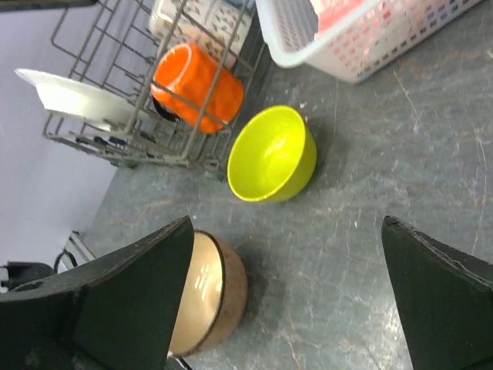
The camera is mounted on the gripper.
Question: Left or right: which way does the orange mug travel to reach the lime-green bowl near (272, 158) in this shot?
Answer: Right.

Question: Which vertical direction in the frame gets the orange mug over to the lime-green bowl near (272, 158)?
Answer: Down.

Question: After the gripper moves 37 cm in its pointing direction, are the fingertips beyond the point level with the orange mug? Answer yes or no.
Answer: Yes.

